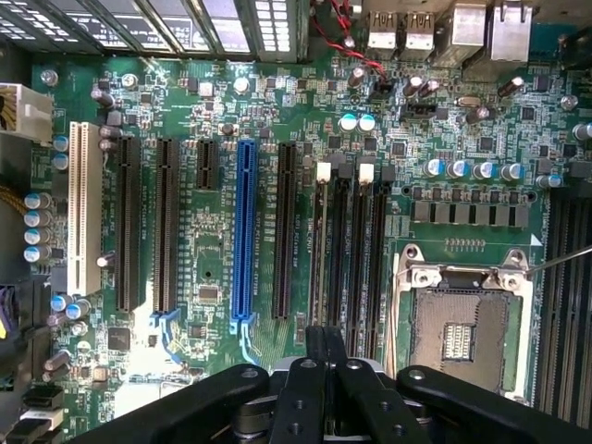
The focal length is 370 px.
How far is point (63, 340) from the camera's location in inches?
7.74

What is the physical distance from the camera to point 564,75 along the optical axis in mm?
188

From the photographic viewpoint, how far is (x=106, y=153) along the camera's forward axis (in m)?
0.19

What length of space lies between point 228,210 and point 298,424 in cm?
13.2

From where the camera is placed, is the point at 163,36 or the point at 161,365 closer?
the point at 163,36

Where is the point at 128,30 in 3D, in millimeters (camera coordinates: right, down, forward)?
(-76, -88, 163)

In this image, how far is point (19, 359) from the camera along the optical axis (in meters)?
0.14

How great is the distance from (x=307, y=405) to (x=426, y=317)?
128mm

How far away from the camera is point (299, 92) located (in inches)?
7.45

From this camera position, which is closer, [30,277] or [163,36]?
[163,36]

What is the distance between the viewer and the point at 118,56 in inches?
7.41

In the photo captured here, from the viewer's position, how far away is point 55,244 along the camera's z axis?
0.631ft

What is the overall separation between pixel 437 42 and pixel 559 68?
0.231 ft

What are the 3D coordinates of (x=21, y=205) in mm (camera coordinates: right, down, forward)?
(-142, -11, 187)

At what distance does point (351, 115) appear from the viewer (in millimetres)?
182

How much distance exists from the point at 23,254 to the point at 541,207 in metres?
0.28

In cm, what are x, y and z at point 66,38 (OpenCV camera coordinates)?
(-10.9, -8.9, 17.1)

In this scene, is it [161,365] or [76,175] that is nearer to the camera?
[76,175]

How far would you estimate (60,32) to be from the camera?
6.54 inches

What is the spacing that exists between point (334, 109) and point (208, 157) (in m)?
0.07

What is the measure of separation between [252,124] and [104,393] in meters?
0.17
